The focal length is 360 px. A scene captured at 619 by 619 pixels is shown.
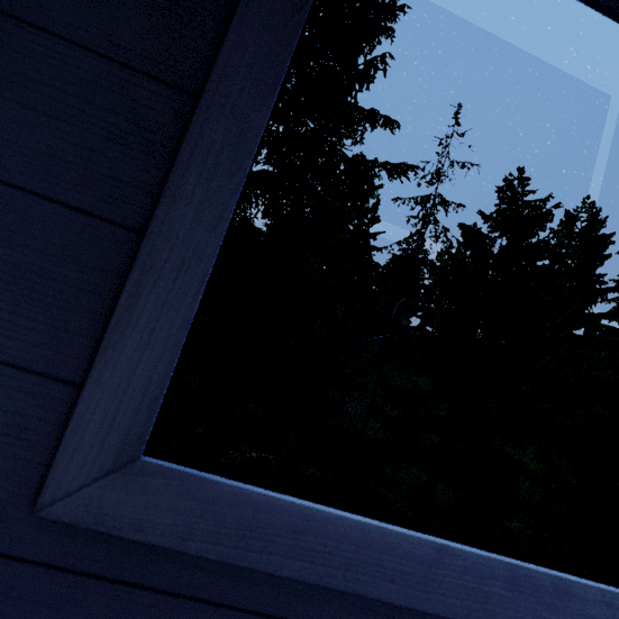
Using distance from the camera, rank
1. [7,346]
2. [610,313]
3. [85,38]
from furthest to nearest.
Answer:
[610,313]
[85,38]
[7,346]

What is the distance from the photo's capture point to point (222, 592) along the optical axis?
0.48 m

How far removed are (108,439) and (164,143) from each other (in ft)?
1.35

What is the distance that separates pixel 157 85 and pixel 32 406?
0.47 m

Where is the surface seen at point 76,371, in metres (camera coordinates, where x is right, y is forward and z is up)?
(-0.31, 0.46, -0.08)

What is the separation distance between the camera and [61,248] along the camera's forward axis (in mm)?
466

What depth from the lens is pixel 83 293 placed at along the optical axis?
0.47 m

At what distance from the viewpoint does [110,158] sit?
49 centimetres

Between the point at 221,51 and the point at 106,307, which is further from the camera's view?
the point at 221,51

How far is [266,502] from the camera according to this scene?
0.48m

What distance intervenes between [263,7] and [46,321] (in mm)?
549

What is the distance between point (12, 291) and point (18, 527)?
0.98 ft

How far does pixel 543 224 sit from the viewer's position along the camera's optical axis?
1228 cm

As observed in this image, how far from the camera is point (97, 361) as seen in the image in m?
0.45

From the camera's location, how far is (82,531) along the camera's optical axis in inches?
17.6

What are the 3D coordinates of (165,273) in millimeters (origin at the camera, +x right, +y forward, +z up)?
(-195, 476, 49)

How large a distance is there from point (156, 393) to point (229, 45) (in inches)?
19.9

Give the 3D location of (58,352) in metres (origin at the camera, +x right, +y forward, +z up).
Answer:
(-0.33, 0.46, -0.06)

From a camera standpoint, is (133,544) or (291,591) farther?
(291,591)

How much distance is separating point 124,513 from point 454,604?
486 millimetres

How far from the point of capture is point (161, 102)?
510 millimetres

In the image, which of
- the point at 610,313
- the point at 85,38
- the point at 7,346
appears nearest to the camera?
the point at 7,346
